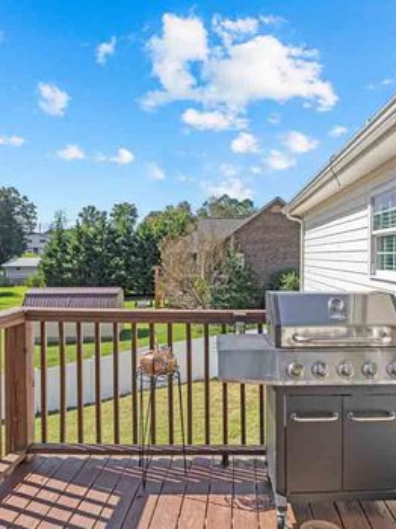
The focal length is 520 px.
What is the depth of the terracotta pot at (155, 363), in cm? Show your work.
Edges: (137, 361), (176, 361)
Physical size: about 25.5 cm
Apparent size = 176 - 137 = 39 px
Depth = focal length * physical size / apparent size = 520 * 25.5 / 39 = 340.0 cm
